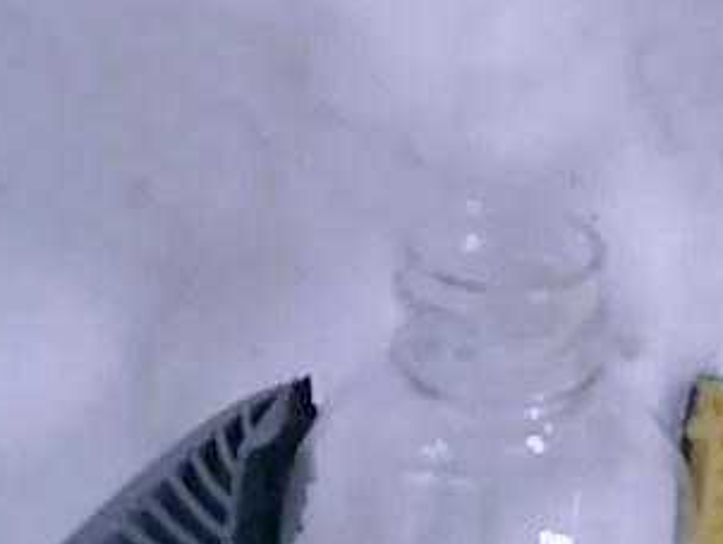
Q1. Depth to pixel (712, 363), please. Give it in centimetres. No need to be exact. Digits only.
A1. 14

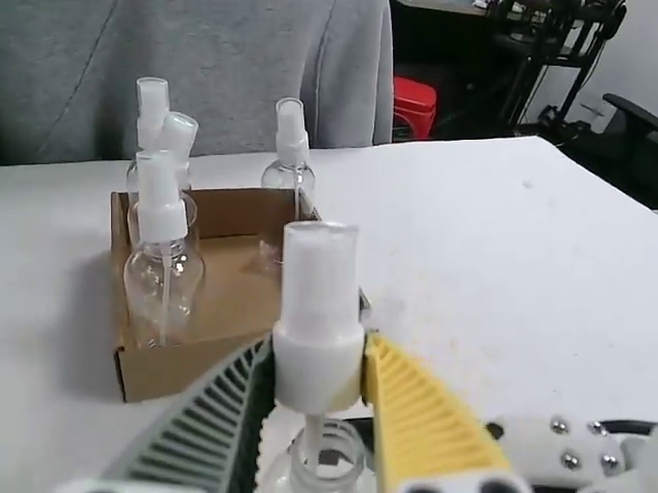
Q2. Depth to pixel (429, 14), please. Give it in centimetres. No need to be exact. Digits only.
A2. 183

